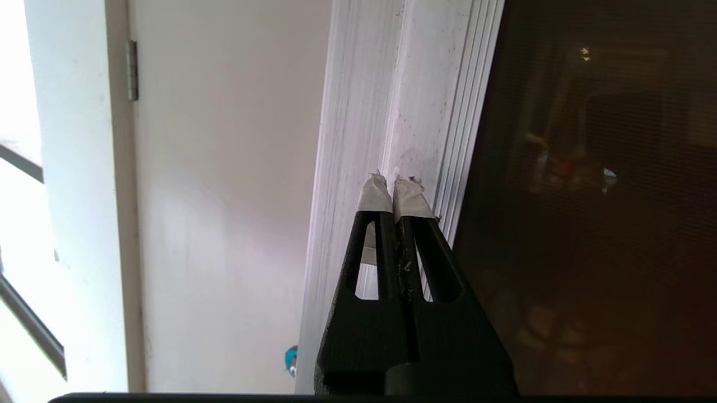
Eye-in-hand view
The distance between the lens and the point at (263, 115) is 49.6 centimeters.
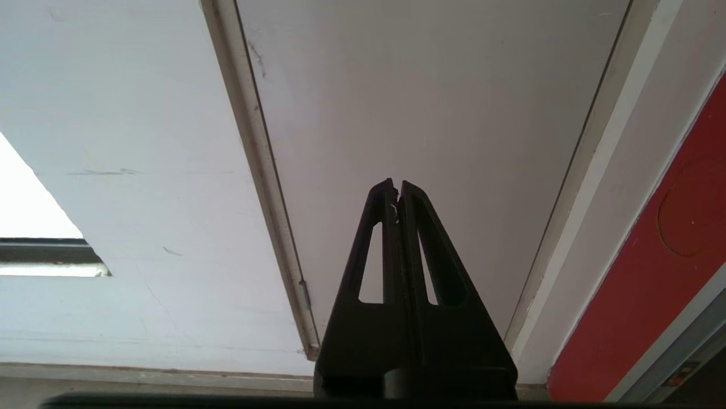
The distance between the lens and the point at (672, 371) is 59.4 centimeters.
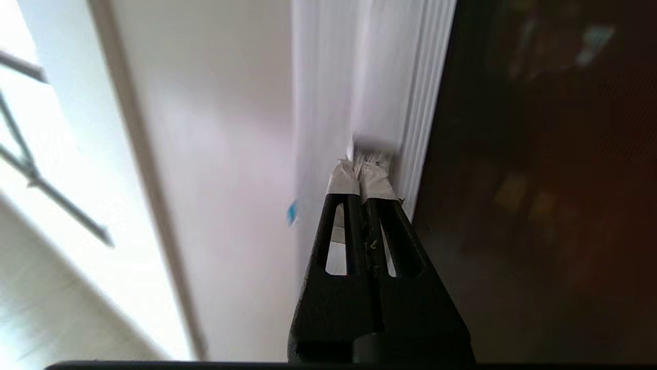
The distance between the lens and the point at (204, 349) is 118.3 centimeters.
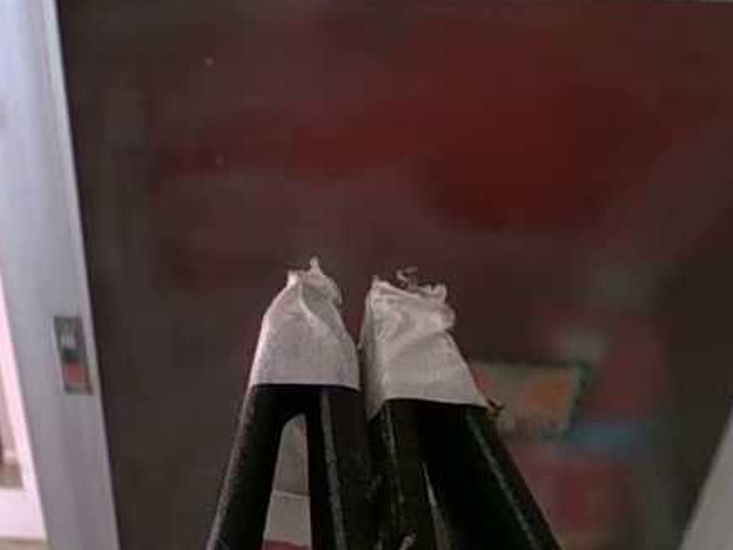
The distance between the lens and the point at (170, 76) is 77.5 centimeters.
